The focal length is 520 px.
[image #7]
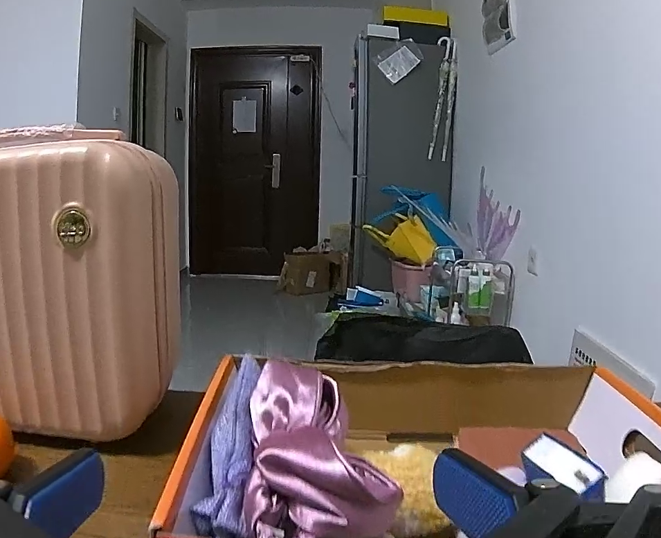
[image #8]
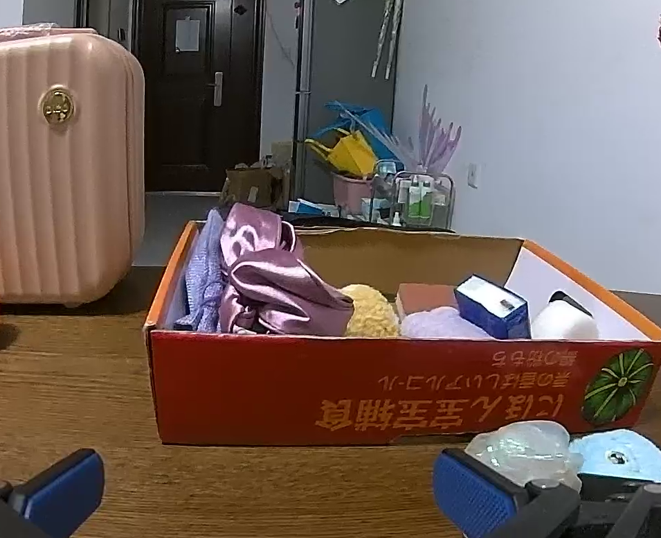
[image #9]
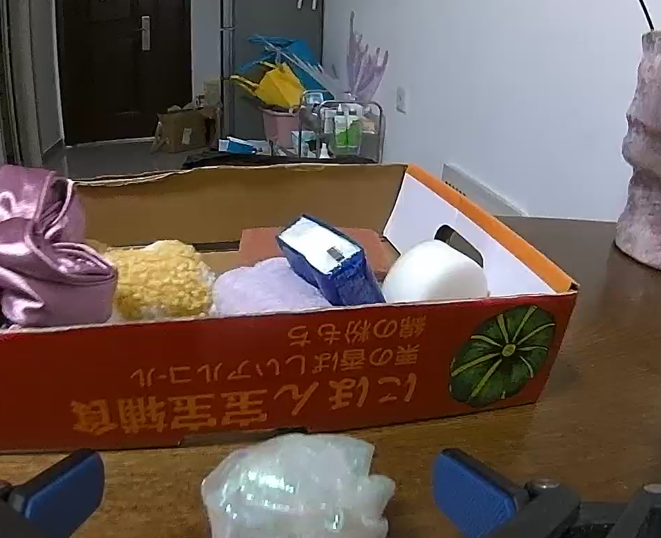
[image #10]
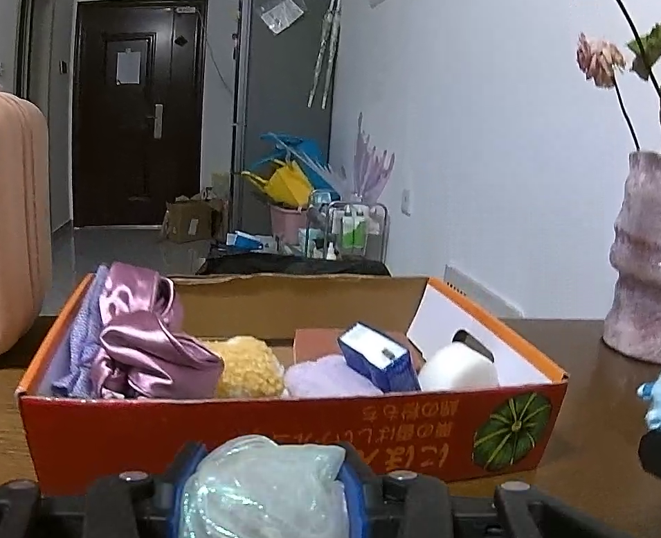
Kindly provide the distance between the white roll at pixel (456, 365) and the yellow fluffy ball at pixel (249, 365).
0.142 m.
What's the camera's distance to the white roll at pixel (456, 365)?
0.347 m.
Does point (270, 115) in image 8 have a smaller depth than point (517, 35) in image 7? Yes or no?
No.
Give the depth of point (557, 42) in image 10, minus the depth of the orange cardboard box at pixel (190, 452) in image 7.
0.769 m.
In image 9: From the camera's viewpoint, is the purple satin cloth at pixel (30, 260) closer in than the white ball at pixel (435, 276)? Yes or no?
Yes.
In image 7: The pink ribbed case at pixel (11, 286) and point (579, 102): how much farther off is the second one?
1.064 m.
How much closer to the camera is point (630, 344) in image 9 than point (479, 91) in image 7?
2.046 m.
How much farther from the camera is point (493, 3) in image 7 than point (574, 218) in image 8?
0.801 m.
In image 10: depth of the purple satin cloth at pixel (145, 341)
0.252 m.
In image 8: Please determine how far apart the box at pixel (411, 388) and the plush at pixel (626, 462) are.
0.124 m.
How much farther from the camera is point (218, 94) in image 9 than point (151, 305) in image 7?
3.817 m.
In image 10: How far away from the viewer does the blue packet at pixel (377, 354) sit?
0.321 m.
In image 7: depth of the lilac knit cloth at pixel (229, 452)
0.247 m.
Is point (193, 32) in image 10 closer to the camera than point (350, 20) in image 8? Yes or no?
No.
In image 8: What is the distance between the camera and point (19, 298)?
0.386 m.
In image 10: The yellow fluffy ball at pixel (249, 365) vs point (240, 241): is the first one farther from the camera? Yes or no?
No.
